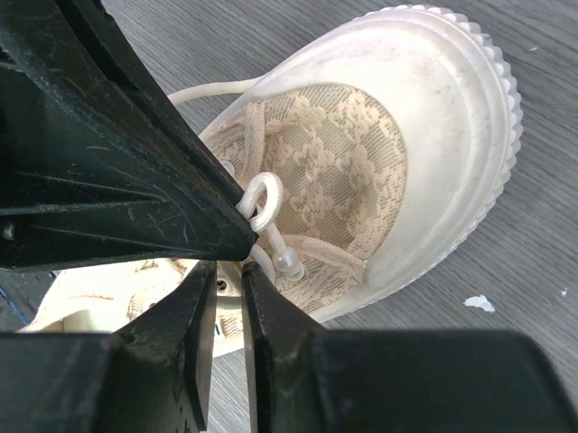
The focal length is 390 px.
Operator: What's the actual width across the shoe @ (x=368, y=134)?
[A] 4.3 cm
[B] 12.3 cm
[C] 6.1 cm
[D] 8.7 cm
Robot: [D]
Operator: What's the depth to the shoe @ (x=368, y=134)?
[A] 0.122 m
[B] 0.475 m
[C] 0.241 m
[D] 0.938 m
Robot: [A]
